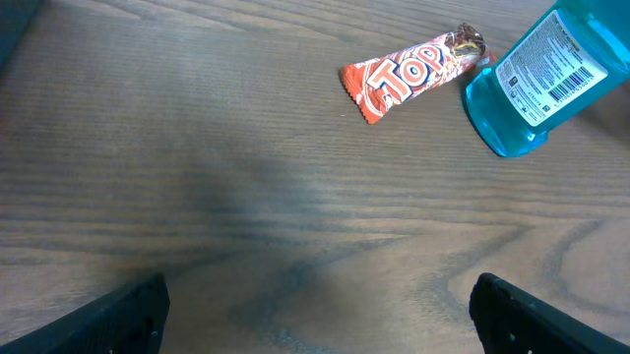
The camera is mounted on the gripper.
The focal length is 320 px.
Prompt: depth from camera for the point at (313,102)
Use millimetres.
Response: Its depth is about 245mm.

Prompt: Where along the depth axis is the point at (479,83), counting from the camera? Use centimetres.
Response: The point at (479,83) sits about 27.4cm away.

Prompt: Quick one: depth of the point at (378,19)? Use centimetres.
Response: Approximately 31.5cm.

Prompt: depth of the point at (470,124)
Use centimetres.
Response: The depth is 28.1cm.

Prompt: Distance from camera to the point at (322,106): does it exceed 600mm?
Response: nope

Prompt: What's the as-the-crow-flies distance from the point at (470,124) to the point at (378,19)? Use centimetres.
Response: Around 13.7cm.

